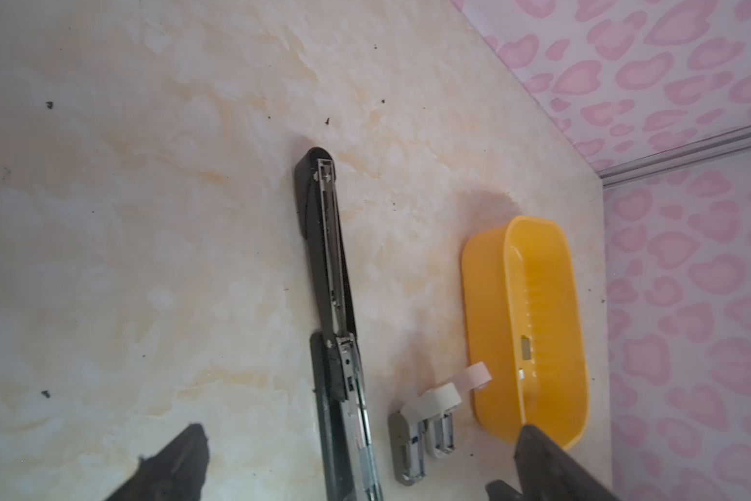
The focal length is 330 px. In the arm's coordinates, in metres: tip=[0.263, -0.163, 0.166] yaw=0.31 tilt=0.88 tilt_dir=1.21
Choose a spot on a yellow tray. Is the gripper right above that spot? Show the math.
Yellow tray: at (524, 319)
Going straight down, the gripper lands at: (210, 376)
Error right in the picture ≈ 0.407 m
Error up in the picture ≈ 0.037 m
Picture right, in the arm's axes = (cos(yaw), sin(yaw)) = (cos(0.31), sin(0.31)) = (0.952, 0.305)
Picture up, in the arm's axes = (-sin(yaw), cos(yaw)) = (-0.305, 0.952)
Move = error right × picture right + error up × picture up = 0.407 × (0.952, 0.305) + 0.037 × (-0.305, 0.952) = (0.376, 0.159) m
New position = tip + move = (0.263, -0.163) + (0.376, 0.159) = (0.639, -0.004) m
Length of the move = √(0.376² + 0.159²) = 0.408 m
Lined up (within 0.02 m)? 0.408 ≥ 0.02, so no
